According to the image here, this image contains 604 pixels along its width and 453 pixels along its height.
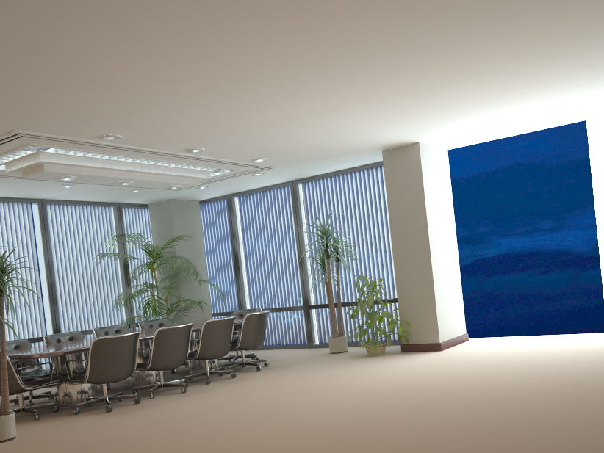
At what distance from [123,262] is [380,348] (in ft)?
17.2

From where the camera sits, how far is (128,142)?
25.0 ft

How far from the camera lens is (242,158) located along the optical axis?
9337 millimetres

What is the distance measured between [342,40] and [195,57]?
44.8 inches

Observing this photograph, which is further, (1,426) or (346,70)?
(346,70)

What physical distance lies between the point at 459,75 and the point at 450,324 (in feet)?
14.4

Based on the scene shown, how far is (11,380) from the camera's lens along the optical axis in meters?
6.97

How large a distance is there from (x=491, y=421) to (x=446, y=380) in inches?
77.3

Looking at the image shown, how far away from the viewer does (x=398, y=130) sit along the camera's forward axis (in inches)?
339

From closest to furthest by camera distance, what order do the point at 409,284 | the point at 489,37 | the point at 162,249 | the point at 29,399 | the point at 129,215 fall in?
the point at 489,37, the point at 29,399, the point at 409,284, the point at 162,249, the point at 129,215

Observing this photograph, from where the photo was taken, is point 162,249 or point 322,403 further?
point 162,249

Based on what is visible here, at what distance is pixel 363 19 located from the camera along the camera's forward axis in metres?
4.82

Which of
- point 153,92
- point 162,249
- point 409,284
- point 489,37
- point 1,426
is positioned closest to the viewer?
point 1,426

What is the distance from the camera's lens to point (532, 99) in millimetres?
7749

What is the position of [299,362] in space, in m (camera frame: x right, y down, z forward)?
(-0.04, 2.07, 9.72)

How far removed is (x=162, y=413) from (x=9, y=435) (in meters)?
1.81

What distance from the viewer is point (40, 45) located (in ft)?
15.1

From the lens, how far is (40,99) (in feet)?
18.9

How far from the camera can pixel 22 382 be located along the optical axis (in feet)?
22.9

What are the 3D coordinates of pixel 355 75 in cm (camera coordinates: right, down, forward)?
(48, -137, 608)

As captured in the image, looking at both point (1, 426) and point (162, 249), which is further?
point (162, 249)

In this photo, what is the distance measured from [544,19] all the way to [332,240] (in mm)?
6605

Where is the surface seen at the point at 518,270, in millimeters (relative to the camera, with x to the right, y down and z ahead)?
(11410, 2338, 34163)
